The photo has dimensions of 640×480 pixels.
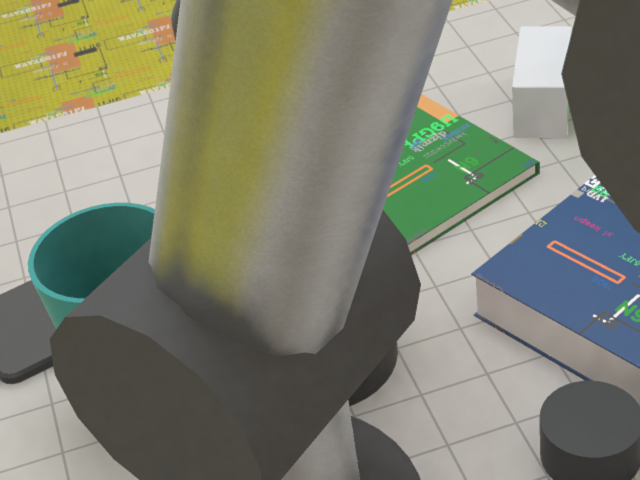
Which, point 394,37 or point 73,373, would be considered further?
point 73,373

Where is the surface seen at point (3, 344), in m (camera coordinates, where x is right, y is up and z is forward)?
(-0.189, -0.062, 0.797)

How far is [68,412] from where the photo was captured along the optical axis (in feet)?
2.492

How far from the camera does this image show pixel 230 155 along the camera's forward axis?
1.397ft

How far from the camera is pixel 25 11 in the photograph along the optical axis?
300.9 cm

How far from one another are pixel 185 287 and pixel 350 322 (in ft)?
0.258

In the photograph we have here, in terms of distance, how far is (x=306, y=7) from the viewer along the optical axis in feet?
1.212

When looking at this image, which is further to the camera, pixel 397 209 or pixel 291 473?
pixel 397 209

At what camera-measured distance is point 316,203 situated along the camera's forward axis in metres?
0.436

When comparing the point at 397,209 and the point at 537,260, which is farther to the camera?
the point at 397,209

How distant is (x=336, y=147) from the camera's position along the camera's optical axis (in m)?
0.416

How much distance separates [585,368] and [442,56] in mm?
339

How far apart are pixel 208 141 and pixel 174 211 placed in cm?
5.0

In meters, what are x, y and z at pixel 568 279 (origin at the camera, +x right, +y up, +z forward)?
(0.139, -0.022, 0.746)

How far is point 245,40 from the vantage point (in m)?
0.388

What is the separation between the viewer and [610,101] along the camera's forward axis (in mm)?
322

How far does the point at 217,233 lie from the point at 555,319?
0.316m
